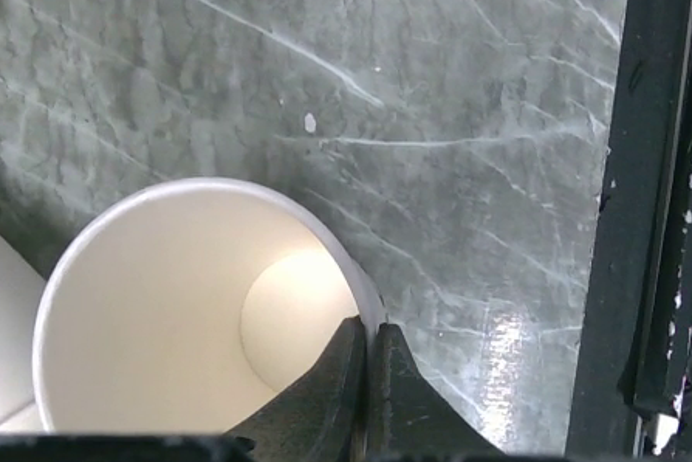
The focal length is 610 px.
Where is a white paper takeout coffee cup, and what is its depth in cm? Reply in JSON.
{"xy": [157, 326], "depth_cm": 17.9}
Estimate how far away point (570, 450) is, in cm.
27.9
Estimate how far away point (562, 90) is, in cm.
27.2
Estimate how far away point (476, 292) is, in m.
0.274
